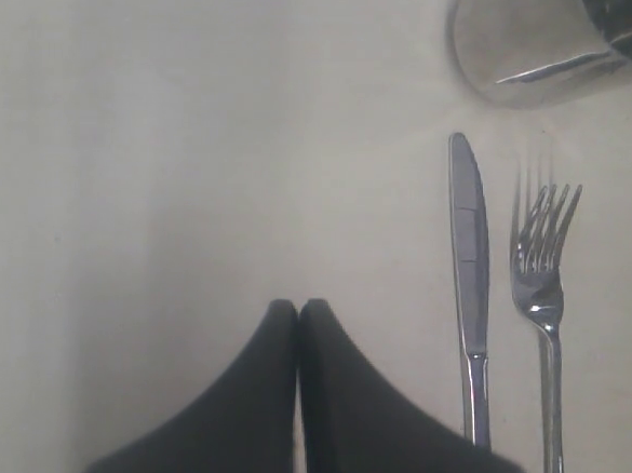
Q1. How much distance separates the camera from the spot at (x=2, y=430)?
A1. About 7.8 in

Q2. ok so the knife at (x=469, y=285) and the spot at (x=12, y=225), which one is further away from the camera in this shot
A2. The knife at (x=469, y=285)

Q3. The spot at (x=30, y=129) — depth?
A3. About 7.8 in

Q4. Need depth of the spot at (x=404, y=89) from the camera.
A4. About 9.4 in

Q5. Next, the distance between the spot at (x=12, y=225) and the knife at (x=469, y=285).
A5. About 7.6 in

Q6. Let me know the depth of the spot at (x=261, y=381).
A6. About 3.2 in

Q7. In this photo, does the spot at (x=94, y=89) lie less than 10 in from the point the shot was taken from? Write 1 for yes and 0 for no.
A7. 1

